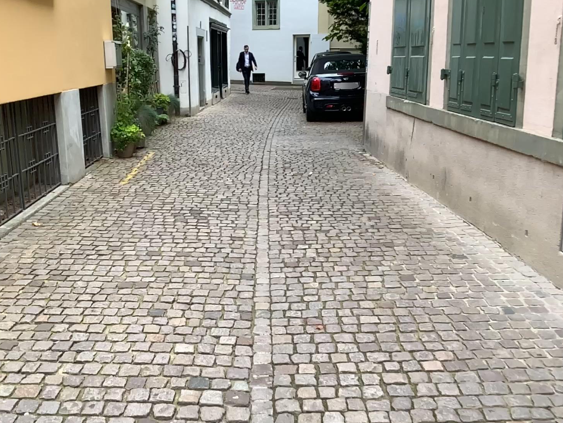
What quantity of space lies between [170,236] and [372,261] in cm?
163

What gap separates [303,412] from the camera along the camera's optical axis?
2554 millimetres

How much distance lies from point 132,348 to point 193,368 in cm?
37

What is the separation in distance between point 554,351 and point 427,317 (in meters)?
0.65

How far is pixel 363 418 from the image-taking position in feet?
8.22

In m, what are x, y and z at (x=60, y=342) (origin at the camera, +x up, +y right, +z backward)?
(-0.66, -1.11, -3.05)

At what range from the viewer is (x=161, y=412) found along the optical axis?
2511 mm

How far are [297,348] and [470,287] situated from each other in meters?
1.28

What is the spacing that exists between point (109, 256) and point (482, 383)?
105 inches

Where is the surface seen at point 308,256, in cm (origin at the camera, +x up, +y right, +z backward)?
(-32, 20, -444)

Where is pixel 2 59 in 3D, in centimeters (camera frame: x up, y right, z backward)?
(123, -225, -484)

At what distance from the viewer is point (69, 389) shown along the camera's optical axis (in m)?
2.65

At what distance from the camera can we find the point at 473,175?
16.7ft

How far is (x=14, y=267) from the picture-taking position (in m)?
4.05

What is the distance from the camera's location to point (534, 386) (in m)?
2.71

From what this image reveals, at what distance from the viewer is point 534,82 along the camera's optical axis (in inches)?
158

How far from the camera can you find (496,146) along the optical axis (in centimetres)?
460

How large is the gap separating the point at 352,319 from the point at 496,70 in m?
2.32
